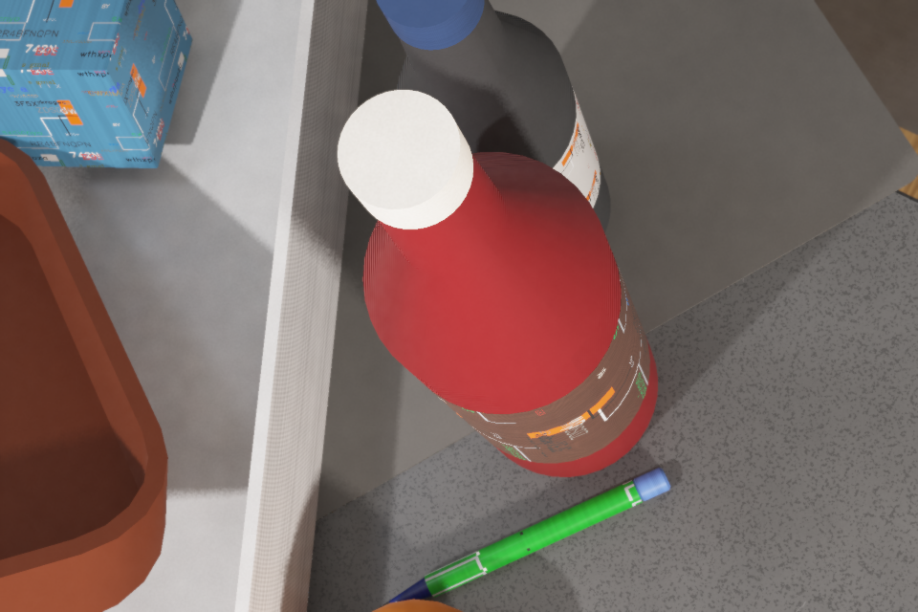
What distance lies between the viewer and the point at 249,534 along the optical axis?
0.618 m

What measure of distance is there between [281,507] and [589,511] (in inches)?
4.78

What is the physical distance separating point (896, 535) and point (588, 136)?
19.6 cm

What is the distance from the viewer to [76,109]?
68.7 cm

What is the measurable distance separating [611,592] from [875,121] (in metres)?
0.220

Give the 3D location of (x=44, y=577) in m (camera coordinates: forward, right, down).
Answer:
(0.569, -0.141, 0.092)

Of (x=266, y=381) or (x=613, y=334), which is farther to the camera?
(x=266, y=381)

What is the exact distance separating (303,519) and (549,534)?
3.91 inches

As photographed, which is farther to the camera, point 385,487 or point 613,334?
point 385,487

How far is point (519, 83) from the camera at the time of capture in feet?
1.775

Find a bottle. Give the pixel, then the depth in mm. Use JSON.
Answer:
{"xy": [497, 289], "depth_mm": 462}

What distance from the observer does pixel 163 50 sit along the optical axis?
0.717 meters

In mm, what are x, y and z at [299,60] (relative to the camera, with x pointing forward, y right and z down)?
(659, -63, -97)

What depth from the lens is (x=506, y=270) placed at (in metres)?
0.460

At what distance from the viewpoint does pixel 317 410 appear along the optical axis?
0.690 meters

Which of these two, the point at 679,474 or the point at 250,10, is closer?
the point at 679,474

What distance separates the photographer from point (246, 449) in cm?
70.2

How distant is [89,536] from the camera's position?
1.885 ft
